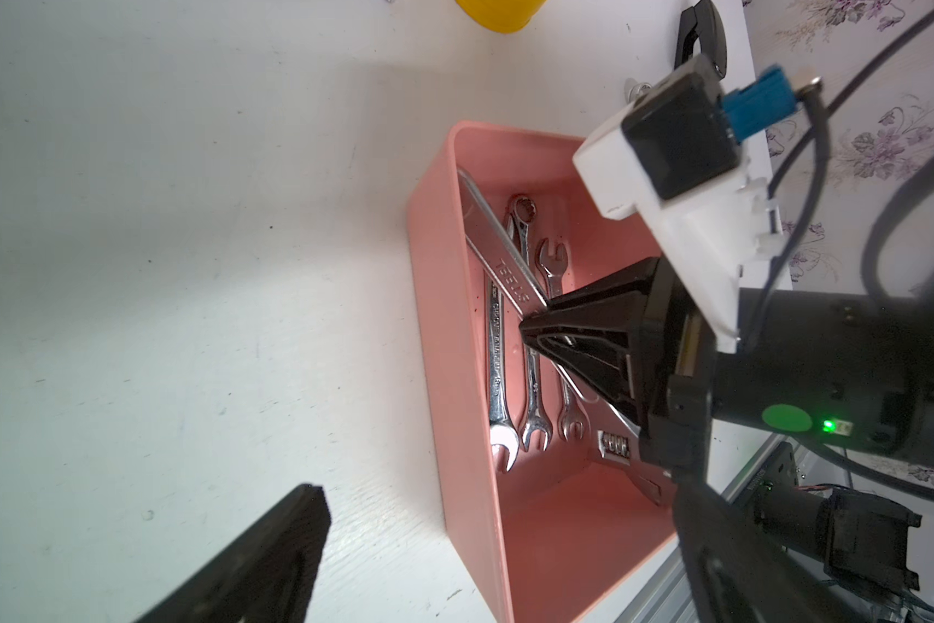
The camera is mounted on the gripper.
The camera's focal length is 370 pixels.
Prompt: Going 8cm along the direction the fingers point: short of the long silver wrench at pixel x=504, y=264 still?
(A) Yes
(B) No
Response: A

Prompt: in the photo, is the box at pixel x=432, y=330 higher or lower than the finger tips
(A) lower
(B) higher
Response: B

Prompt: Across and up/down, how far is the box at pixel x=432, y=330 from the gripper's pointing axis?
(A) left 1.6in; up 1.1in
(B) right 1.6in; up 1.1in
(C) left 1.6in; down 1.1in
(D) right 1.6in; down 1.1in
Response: C

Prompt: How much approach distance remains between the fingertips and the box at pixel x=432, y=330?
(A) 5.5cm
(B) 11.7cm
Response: B

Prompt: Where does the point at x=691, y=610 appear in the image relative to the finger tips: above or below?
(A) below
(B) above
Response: A

